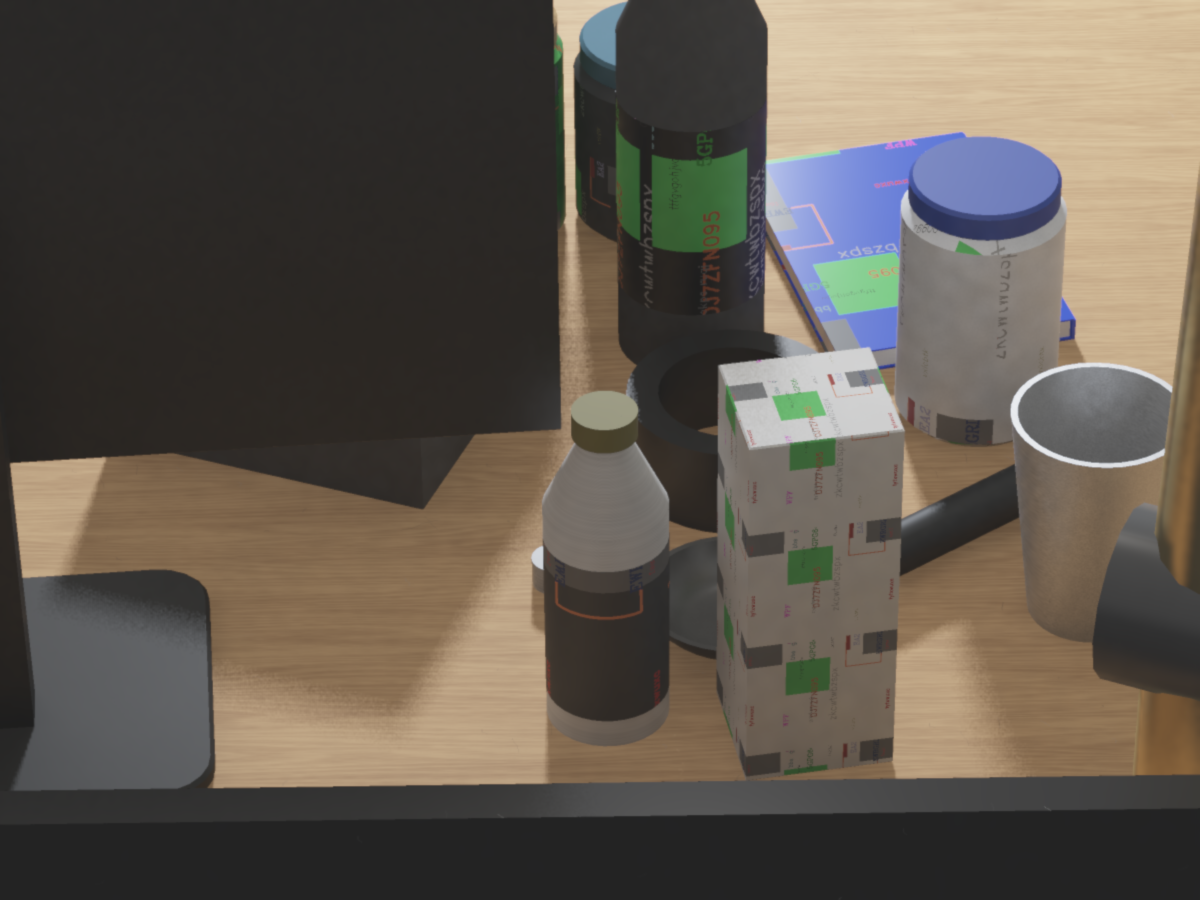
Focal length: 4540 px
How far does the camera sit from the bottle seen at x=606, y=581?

approximately 2.0 metres

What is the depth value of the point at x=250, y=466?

approximately 2.3 metres

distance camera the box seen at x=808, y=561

approximately 2.0 metres

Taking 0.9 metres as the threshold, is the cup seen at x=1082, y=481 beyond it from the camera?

yes

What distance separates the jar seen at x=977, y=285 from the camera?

approximately 2.2 metres

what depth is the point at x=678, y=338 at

approximately 2.3 metres

